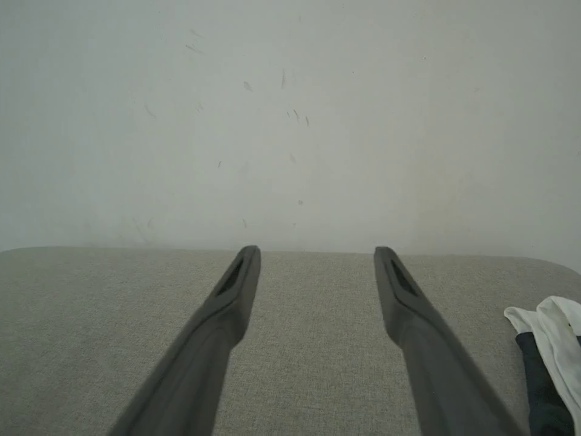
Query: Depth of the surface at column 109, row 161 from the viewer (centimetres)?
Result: Measured from the camera, the surface at column 109, row 161 is 64.4 centimetres away.
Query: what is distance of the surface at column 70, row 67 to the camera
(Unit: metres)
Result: In this image, the depth of the surface at column 70, row 67 is roughly 0.573 metres.
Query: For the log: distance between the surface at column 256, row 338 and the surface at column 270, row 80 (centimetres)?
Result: The distance of the surface at column 256, row 338 from the surface at column 270, row 80 is about 39.5 centimetres.
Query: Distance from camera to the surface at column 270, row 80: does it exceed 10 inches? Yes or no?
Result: yes
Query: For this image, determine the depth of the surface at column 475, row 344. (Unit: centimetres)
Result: The distance from the camera to the surface at column 475, row 344 is 27.1 centimetres.
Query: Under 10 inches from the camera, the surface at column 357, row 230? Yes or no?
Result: no
